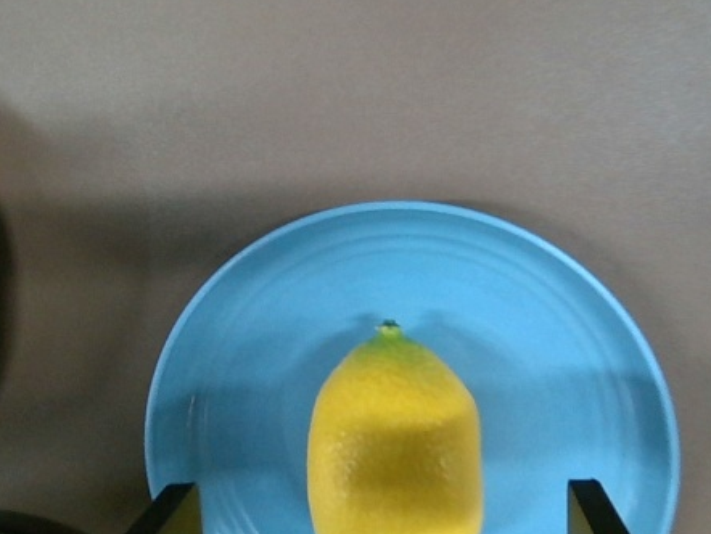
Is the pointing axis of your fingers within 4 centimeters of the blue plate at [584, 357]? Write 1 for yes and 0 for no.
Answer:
0
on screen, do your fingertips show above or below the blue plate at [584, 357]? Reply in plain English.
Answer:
In the picture, the fingertips are below the blue plate at [584, 357].
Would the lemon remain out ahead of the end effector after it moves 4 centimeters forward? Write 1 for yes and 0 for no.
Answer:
0
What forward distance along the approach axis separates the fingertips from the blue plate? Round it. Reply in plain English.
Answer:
Along the gripper's pointing direction, the blue plate lies ahead of the fingertips by 6 centimeters.
